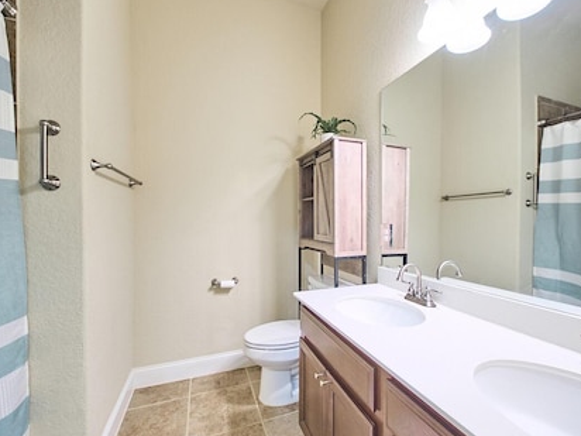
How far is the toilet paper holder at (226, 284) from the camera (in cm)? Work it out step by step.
Edge pixels: (210, 284), (238, 283)
Actual size ≈ 20.2 cm
Size in pixels = √((238 − 210)² + (284 − 283)²) = 28 px
Focal length ≈ 270 px
Depth = focal length × actual size ÷ size in pixels = 270 × 20.2 ÷ 28 = 194.8 cm
